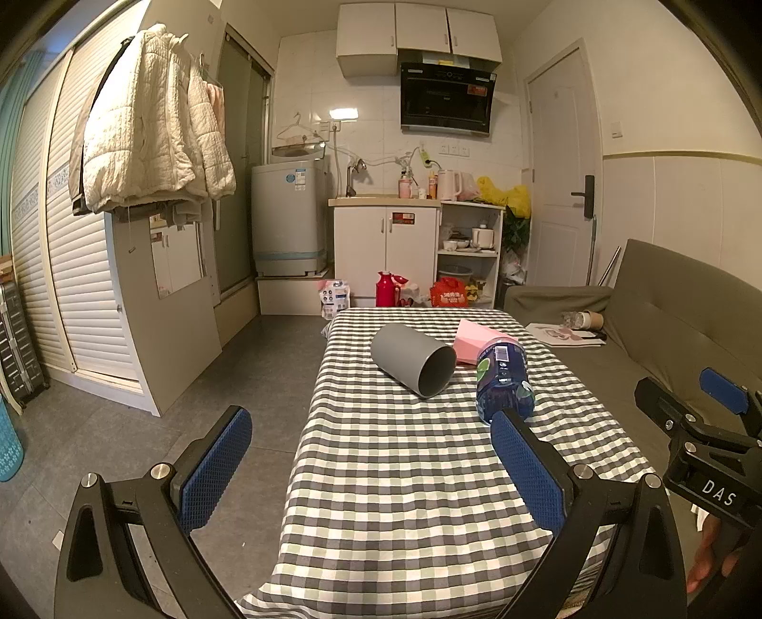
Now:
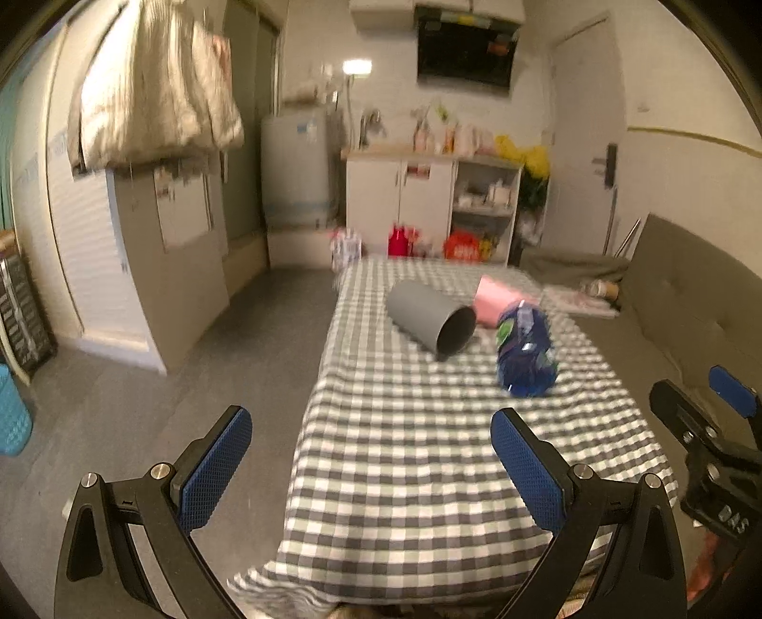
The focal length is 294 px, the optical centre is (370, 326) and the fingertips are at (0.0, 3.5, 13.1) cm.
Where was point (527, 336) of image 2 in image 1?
[504, 369]
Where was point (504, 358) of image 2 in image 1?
[483, 391]
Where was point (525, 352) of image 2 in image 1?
[504, 384]
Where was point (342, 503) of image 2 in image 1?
[332, 528]
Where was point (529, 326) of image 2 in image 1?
[506, 360]
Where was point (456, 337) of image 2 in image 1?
[437, 376]
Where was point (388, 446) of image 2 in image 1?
[375, 478]
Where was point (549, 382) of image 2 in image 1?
[528, 412]
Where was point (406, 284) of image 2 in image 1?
[390, 326]
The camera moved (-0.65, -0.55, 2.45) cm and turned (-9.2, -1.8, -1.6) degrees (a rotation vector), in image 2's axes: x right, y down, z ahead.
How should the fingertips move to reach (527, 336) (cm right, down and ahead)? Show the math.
Match in image 1: (504, 369)
Lens distortion: too large to triangulate
Depth ≈ 26.8 cm
Right of the camera ≈ 16.0 cm
Down from the camera ≈ 1.1 cm
From the fingertips = (right, down, depth) - fingertips = (16.0, 1.1, 26.8) - (0.0, 3.5, 13.1) = (16.0, -2.4, 13.7) cm
Between the fingers? no
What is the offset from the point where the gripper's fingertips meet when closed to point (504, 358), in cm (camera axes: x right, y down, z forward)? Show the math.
Match in image 1: (483, 391)
Lens distortion: too large to triangulate
Depth ≈ 27.6 cm
Right of the camera ≈ 13.6 cm
Down from the camera ≈ 3.3 cm
From the fingertips = (right, down, depth) - fingertips = (13.6, 3.3, 27.6) - (0.0, 3.5, 13.1) = (13.6, -0.2, 14.5) cm
Between the fingers? no
